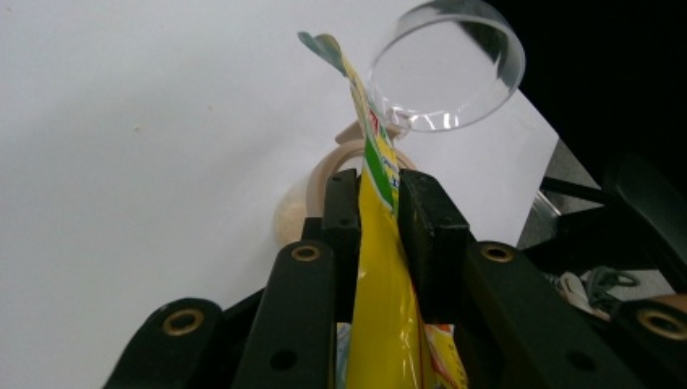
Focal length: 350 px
The distance from the camera to the point at (519, 136) comes out to 0.43 m.
The point at (104, 243) appears at a camera distance of 0.22 m.
In the depth comparison of the point at (514, 209) and the point at (499, 277), the closer one is the point at (499, 277).
Of the point at (496, 44) and the point at (456, 201), the lower depth value goes to the point at (496, 44).
The camera depth at the point at (315, 250) is 0.08 m.
